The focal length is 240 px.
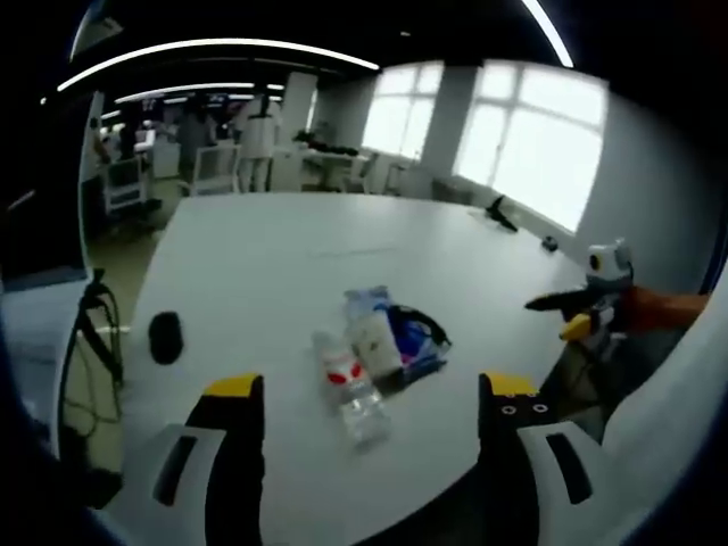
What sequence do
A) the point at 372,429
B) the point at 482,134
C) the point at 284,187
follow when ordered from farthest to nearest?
the point at 284,187 → the point at 482,134 → the point at 372,429

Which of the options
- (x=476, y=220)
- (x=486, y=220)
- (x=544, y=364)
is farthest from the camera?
(x=486, y=220)

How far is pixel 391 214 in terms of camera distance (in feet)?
3.577

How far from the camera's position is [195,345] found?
295 mm

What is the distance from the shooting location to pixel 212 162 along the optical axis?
4.882 feet

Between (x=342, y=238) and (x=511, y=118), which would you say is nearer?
(x=342, y=238)

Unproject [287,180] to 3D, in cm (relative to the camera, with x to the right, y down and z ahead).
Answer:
(-121.2, -131.6, 314.0)

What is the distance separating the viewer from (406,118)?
3464 millimetres

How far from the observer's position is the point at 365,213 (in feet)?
3.339

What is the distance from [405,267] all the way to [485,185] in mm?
2540

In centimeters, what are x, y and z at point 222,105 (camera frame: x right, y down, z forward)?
(-196.6, -219.5, 214.4)

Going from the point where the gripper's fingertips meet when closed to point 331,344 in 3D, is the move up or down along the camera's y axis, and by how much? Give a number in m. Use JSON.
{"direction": "down", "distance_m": 0.046}

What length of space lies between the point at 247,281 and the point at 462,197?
2.757 meters

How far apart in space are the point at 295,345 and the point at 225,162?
1.898 meters

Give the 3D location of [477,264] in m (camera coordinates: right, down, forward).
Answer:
(0.378, -0.027, 0.809)

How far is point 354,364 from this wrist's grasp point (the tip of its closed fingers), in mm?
181

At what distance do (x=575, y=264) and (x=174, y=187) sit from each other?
543.8 cm

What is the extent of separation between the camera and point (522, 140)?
2.050 m

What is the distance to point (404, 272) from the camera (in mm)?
641

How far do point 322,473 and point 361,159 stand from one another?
12.647 feet

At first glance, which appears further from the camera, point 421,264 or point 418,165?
point 418,165

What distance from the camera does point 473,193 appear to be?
2.728 m

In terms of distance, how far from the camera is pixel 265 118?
2.133m

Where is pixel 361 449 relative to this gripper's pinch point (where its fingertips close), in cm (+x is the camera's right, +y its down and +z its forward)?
(-1.0, 16.9, 11.5)

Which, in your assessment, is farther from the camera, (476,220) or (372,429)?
(476,220)

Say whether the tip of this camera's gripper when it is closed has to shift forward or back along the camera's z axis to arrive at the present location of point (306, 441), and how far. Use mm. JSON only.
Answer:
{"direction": "forward", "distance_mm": 108}

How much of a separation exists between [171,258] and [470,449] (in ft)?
2.389
